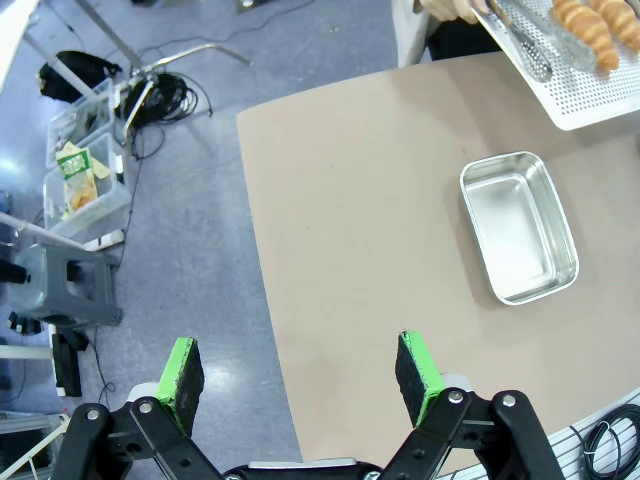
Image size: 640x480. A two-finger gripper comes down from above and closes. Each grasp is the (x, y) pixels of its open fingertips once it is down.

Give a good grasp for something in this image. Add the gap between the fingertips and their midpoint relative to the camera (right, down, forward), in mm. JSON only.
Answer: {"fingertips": [[540, 226], [567, 212]], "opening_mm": 52, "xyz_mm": [323, -35, 428]}

